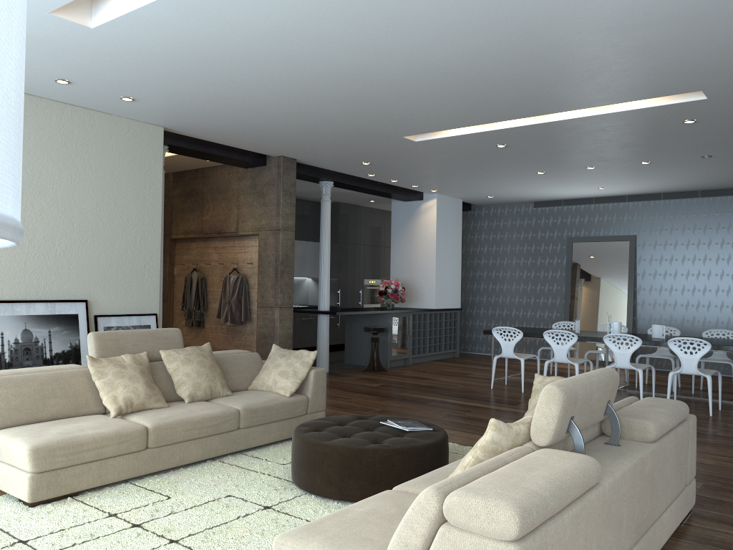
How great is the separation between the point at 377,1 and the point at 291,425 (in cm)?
333

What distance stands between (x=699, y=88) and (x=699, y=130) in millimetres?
1539

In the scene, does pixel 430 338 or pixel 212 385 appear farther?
pixel 430 338

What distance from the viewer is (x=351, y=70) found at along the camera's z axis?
194 inches

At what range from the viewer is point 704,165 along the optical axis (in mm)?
8388

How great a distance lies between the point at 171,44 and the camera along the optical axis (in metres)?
4.47

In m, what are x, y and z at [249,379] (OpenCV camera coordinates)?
(-1.03, 0.92, 5.61)

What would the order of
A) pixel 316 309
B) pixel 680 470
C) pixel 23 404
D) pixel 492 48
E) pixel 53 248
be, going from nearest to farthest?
pixel 680 470, pixel 23 404, pixel 492 48, pixel 53 248, pixel 316 309

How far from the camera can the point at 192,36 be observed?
432 centimetres

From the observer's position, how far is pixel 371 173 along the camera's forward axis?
9458 millimetres

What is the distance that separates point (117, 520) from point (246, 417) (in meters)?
1.51

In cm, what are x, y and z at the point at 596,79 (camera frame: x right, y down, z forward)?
(183, -155, 505)

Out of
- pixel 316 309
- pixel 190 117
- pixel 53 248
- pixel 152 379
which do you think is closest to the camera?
pixel 152 379

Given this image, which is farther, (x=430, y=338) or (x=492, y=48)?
(x=430, y=338)

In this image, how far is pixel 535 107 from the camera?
586 centimetres

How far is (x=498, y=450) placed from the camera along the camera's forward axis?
103 inches

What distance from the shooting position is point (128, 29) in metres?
4.21

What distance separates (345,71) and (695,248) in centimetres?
786

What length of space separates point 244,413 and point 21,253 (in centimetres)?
262

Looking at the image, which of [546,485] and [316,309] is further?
[316,309]

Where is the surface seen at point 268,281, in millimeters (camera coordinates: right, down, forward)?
(-1295, 80, 8353)

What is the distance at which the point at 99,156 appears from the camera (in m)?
6.26

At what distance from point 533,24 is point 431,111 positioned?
2071 mm
